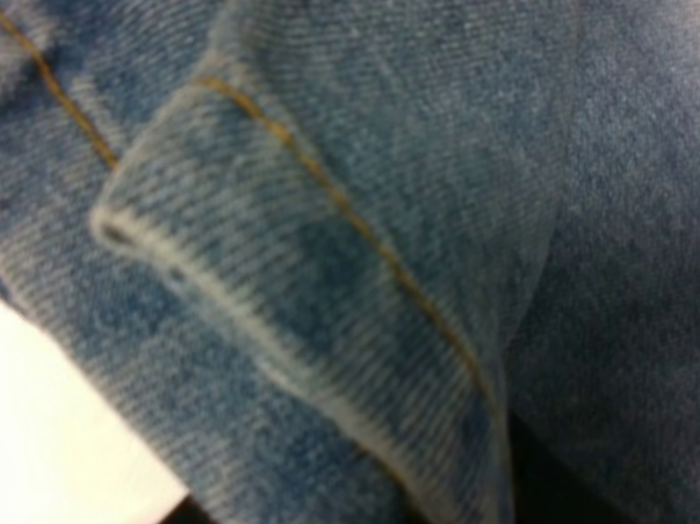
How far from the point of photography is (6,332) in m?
0.114

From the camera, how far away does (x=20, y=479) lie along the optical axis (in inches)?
4.49

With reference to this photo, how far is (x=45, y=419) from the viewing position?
11.6cm

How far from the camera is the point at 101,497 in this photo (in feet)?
0.383

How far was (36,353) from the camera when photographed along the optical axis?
0.116 meters

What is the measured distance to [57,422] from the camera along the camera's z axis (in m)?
0.116

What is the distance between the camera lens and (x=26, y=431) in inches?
4.52

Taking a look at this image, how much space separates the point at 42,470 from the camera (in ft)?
0.377
